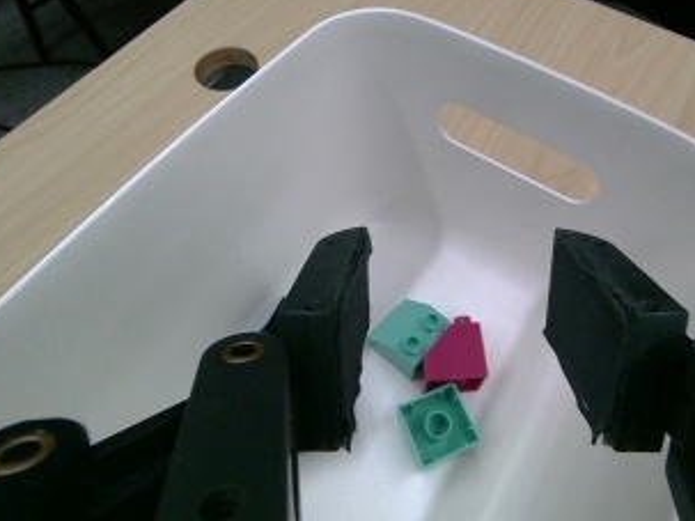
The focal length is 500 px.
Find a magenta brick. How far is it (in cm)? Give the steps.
Location: (457, 352)
Opposite edges: (454, 322), (454, 382)
Apparent span = 382 - 322 = 60 px
Actual span ~ 3.1 cm
Distance from the camera = focal length * actual span / apparent span = 500 * 3.1 / 60 = 25.8 cm
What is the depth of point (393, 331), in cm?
26.4
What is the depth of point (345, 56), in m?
0.22
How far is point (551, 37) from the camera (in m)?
0.43
